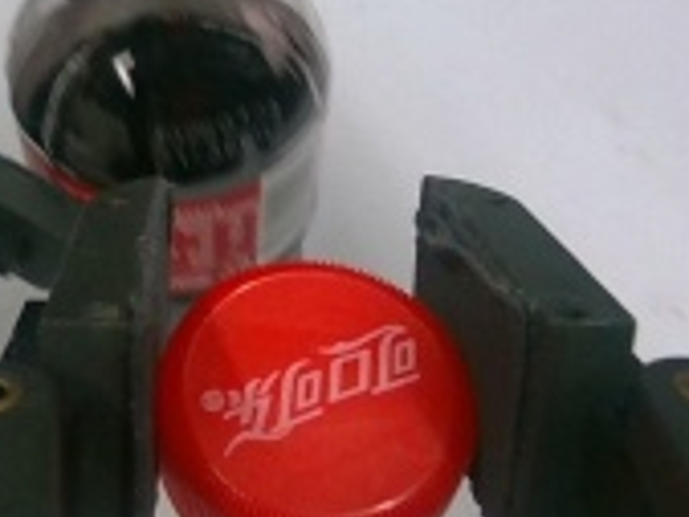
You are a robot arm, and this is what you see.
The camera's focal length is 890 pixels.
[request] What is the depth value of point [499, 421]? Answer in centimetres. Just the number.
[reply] 8.4
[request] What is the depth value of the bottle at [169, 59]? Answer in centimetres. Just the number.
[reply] 14.2
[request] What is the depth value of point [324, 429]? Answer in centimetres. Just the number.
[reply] 8.3
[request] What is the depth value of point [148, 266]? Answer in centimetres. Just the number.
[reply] 8.2
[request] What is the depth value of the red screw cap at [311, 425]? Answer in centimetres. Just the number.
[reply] 8.3
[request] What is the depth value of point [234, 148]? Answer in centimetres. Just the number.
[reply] 15.2
